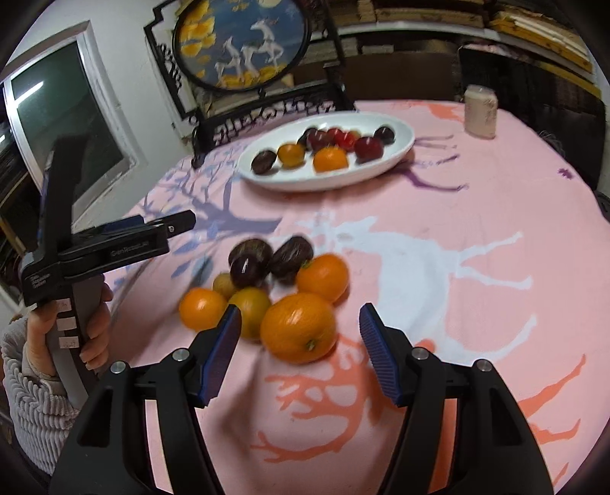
Which of the largest orange @ column 299, row 328 and the can @ column 481, row 110 is the camera farther from? Format: JSON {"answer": "can"}
depth of the white oval plate @ column 400, row 152
Use centimetres. Format: JSON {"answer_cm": 22.1}
which one closer to camera, the surface at column 220, row 246 or the surface at column 271, row 176? Format: JSON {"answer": "surface at column 220, row 246"}
Roughly how far is the largest orange @ column 299, row 328 from the surface at column 271, row 176 in the actual scene? Use centimetres. Format: JSON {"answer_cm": 24.2}
What's the depth of the surface at column 201, row 188 in this frame? Use centimetres. Format: JSON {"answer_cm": 37.7}
